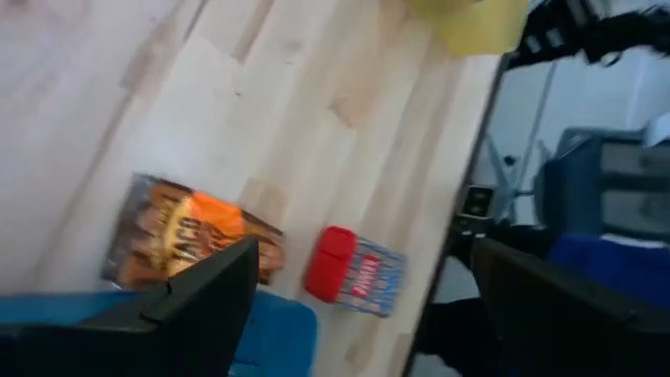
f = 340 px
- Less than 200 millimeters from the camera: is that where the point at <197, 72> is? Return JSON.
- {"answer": false}
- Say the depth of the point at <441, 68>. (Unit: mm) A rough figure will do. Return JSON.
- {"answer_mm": 423}
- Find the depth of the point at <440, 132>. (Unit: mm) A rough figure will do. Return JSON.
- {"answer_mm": 430}
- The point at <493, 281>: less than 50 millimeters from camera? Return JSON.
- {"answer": false}
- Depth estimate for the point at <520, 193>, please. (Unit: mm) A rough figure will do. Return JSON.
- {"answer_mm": 1870}
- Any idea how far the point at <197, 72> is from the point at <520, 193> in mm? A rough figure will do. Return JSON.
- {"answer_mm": 1967}
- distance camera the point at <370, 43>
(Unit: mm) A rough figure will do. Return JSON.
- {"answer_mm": 353}
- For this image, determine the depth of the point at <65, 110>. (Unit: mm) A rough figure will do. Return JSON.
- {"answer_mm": 212}
